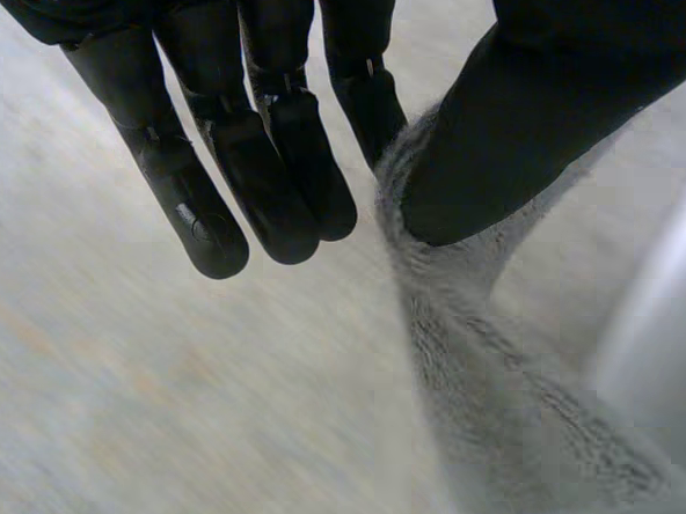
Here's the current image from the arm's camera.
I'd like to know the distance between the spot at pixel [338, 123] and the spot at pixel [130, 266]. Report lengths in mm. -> 347 mm.
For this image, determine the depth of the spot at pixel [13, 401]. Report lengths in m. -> 0.53 m.
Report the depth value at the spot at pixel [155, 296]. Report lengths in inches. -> 23 in.
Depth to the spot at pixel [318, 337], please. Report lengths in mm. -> 574 mm.
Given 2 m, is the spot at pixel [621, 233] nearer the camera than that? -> Yes.
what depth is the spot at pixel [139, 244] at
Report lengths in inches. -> 23 in.
